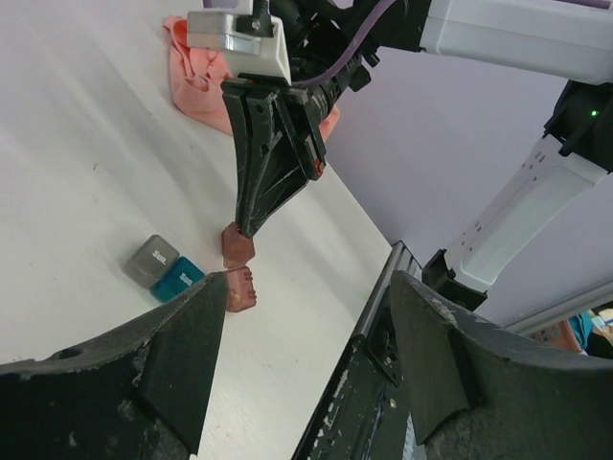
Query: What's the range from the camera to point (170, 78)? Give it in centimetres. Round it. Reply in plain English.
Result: The camera sees point (170, 78) at a depth of 49 cm.
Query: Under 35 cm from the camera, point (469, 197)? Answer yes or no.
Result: No.
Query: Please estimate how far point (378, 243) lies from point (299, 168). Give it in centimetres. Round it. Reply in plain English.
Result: The straight-line distance between point (378, 243) and point (299, 168) is 43 cm.
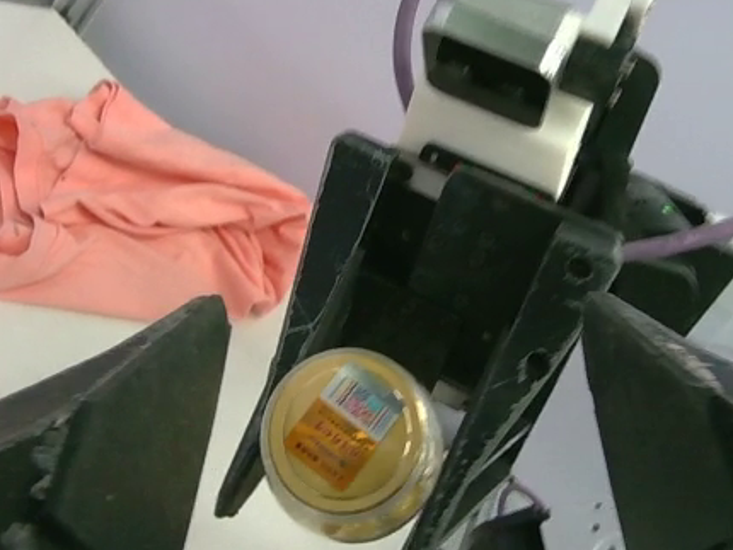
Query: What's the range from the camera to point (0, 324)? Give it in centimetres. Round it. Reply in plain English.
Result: The camera sees point (0, 324) at a depth of 48 cm.
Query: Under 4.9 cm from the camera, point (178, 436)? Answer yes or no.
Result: No.
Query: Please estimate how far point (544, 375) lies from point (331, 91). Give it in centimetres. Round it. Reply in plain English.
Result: The straight-line distance between point (544, 375) and point (331, 91) is 61 cm.
